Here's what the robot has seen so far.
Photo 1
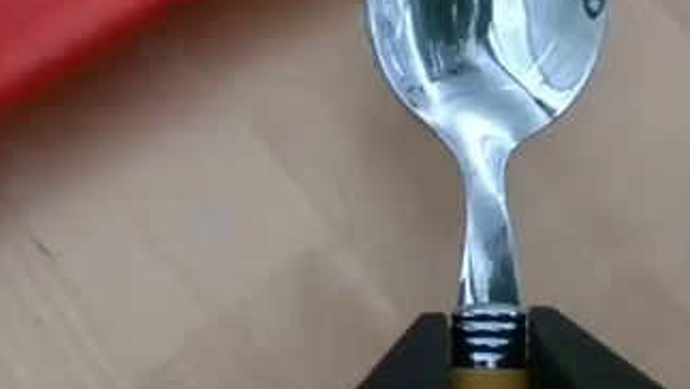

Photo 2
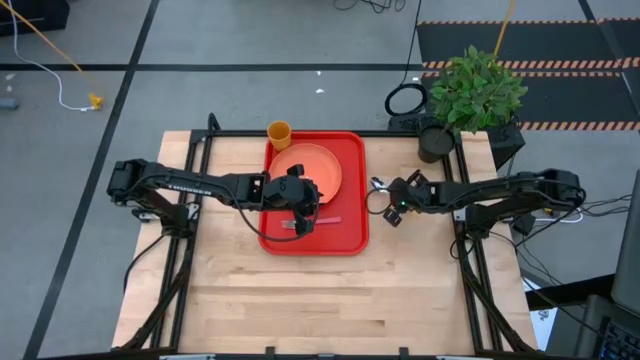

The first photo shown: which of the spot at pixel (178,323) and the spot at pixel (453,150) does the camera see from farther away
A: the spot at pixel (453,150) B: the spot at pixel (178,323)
B

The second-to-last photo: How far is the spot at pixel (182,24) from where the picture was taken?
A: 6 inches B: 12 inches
A

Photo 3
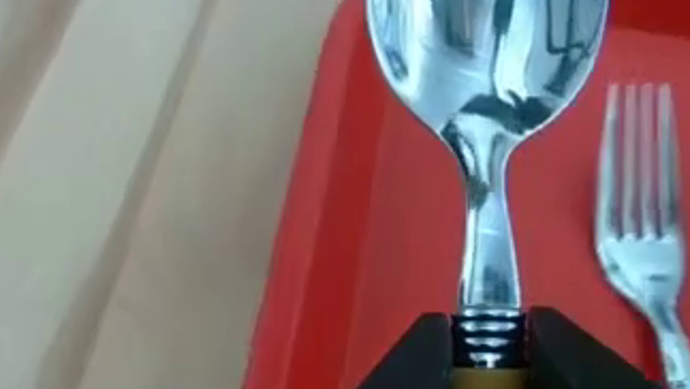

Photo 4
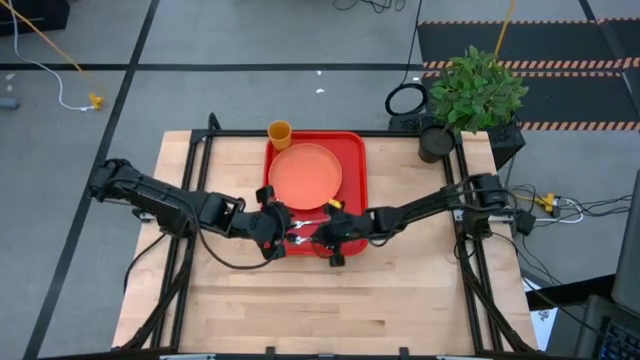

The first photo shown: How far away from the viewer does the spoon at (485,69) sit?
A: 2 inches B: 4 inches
B

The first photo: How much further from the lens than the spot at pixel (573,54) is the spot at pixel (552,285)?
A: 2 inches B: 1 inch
B

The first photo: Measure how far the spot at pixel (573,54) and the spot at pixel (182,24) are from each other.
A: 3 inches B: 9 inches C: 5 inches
A

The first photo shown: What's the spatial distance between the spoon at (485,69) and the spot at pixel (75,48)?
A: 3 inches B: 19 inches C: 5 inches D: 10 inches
A

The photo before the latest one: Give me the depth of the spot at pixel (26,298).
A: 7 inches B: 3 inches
A

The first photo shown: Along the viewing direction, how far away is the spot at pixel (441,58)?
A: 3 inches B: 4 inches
B

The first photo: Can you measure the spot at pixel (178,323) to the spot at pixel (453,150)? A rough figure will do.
2 inches.

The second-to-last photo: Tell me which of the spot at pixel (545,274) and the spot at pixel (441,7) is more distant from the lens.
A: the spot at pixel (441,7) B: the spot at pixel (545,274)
B

